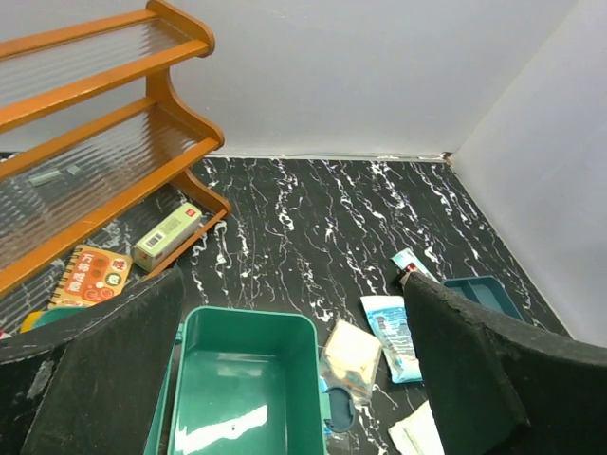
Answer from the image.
Query: How far away from the viewer does the lid at 340,422 sit, in cm?
Result: 41.3 cm.
Query: Is the gripper to the left of the lid at 340,422 in the image? Return a boolean.
Result: True
